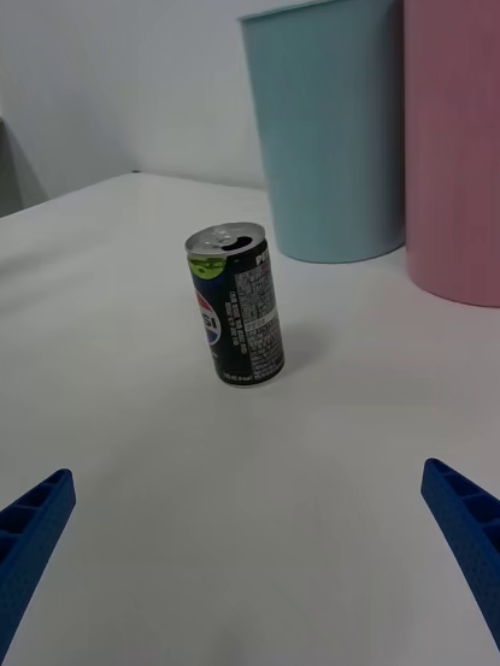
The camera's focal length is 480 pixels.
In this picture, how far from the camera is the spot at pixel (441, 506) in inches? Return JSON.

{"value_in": 5.1}

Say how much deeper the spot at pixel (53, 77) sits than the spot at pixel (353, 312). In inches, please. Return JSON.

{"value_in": 26.5}

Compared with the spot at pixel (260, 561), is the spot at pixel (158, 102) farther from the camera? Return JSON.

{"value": true}

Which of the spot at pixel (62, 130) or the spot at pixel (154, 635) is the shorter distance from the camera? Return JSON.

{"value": "spot at pixel (154, 635)"}

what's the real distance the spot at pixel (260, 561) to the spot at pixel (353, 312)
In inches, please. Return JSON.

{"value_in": 9.0}

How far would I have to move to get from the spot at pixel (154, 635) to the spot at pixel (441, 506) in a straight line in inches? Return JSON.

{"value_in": 5.7}

